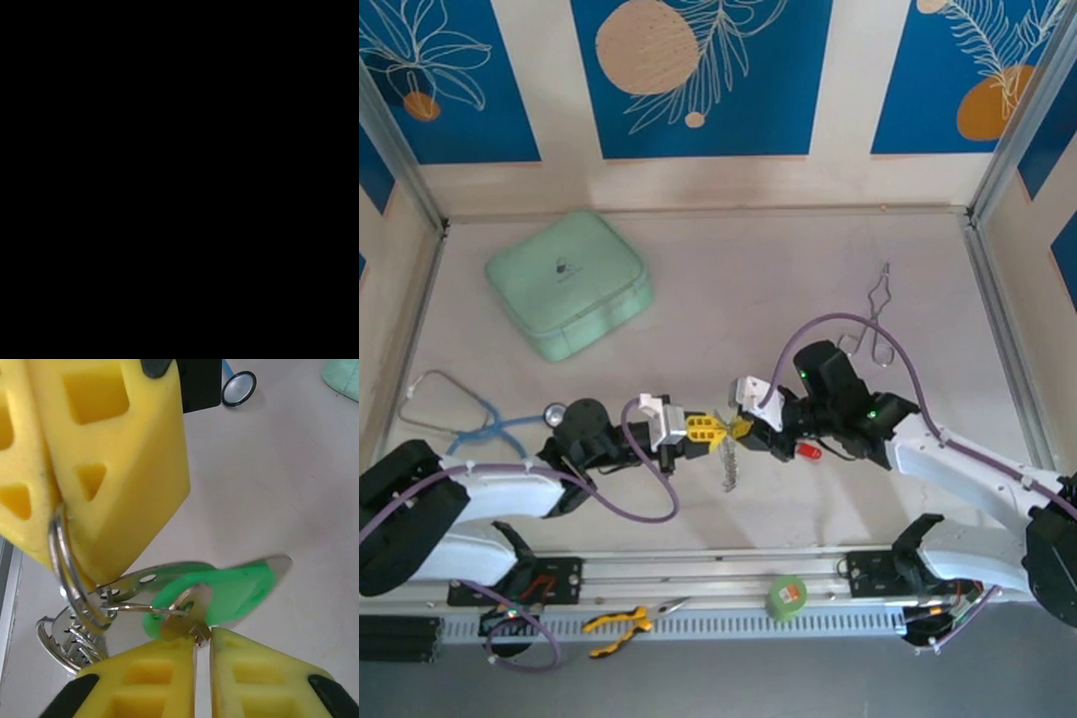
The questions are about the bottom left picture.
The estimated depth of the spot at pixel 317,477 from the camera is 29 cm.
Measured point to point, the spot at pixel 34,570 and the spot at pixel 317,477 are 28 cm apart.
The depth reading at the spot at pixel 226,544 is 26 cm.
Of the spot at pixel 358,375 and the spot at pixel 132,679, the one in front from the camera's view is the spot at pixel 132,679.
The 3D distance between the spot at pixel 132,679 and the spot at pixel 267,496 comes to 24 cm.
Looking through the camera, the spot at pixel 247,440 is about 32 cm away.
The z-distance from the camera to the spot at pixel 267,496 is 28 cm.
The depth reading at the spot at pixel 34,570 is 26 cm.
